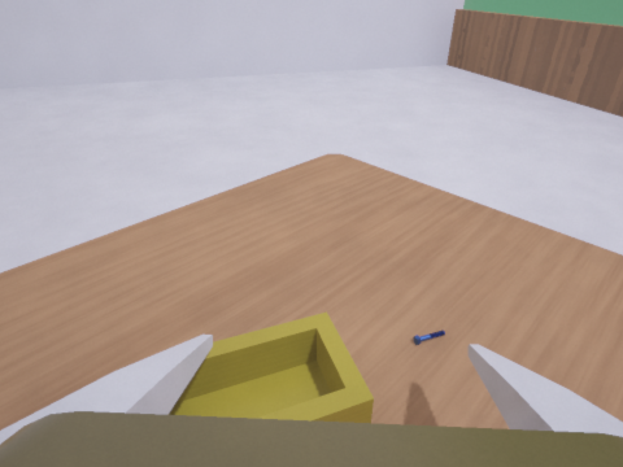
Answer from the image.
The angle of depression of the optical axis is 32 degrees.
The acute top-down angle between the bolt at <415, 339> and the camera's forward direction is 73 degrees.
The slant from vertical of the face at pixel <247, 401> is 90 degrees.
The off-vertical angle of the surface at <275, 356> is 0 degrees.
